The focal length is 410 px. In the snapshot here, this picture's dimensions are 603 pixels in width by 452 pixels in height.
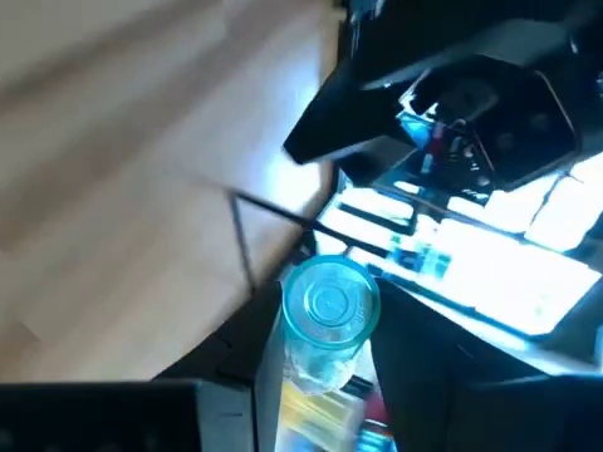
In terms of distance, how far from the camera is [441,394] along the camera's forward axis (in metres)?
0.06

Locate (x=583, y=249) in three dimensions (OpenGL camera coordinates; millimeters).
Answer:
(2348, -194, -3428)

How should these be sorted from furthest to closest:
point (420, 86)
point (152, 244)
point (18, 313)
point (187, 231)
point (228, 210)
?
point (228, 210) > point (187, 231) > point (152, 244) > point (18, 313) > point (420, 86)

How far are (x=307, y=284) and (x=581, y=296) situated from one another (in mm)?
4353

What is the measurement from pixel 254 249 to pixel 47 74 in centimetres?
35.5

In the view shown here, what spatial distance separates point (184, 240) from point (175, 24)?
0.631 ft

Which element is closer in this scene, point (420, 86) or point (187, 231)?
point (420, 86)

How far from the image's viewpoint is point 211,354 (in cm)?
6.6

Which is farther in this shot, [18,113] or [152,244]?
[152,244]

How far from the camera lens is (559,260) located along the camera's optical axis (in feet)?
11.63

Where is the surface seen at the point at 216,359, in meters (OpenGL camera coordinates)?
(-0.013, -0.021, -0.064)

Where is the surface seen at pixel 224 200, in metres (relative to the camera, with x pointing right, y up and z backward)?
(-0.083, 0.027, -0.434)

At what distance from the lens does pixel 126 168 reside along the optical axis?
0.29 m

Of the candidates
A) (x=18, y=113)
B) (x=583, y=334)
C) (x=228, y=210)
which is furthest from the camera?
(x=583, y=334)

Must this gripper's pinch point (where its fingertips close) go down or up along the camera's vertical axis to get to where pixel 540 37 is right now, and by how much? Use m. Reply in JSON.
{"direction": "up", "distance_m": 0.086}

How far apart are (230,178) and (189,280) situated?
0.381 feet

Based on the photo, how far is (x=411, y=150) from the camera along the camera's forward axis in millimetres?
172

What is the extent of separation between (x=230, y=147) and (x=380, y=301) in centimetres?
34.0

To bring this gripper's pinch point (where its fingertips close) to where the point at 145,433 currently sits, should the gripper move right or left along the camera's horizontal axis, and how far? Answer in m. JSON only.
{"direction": "left", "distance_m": 0.022}

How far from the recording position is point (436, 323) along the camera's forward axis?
0.259 ft

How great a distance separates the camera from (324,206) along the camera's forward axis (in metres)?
0.74

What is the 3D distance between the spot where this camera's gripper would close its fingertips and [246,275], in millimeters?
458

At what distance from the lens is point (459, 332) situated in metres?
0.07

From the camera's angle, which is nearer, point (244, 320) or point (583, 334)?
point (244, 320)

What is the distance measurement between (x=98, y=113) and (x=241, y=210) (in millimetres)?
235

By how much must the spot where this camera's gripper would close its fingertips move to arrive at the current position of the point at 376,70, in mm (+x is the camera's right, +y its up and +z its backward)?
(21, 78, -47)

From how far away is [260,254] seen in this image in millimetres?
573
